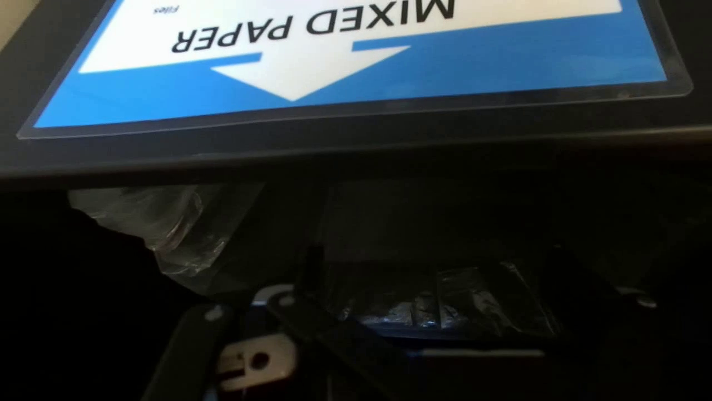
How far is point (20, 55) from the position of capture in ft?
0.84

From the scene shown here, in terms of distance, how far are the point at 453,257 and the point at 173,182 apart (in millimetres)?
386

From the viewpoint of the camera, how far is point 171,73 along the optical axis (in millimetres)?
210

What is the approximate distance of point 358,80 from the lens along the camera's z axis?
7.04 inches

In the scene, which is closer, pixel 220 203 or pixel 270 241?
pixel 220 203

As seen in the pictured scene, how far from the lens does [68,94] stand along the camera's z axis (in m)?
0.22

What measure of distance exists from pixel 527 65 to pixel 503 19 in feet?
0.10

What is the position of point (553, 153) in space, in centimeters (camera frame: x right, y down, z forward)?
(7.3, -1.8, 15.2)

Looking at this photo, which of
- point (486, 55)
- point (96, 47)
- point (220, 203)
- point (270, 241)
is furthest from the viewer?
point (270, 241)

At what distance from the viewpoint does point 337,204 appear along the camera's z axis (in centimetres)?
57.5

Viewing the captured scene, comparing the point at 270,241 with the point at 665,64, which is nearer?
the point at 665,64

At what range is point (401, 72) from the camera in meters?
0.18

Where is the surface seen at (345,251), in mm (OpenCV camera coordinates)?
(-16, 65, 550)

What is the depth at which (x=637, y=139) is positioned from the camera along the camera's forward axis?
0.470 ft

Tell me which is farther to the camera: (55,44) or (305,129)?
(55,44)

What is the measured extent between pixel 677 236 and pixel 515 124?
17.3 cm

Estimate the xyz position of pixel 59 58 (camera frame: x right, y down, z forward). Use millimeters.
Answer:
(-177, -85, 242)

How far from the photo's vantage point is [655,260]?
0.906 ft

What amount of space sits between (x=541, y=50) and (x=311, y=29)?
10.7 centimetres

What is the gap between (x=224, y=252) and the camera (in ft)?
1.20

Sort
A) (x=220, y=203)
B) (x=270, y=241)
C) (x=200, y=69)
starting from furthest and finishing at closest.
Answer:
(x=270, y=241), (x=220, y=203), (x=200, y=69)

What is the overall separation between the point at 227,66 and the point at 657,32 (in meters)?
0.19

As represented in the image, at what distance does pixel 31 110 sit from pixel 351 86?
0.18 meters
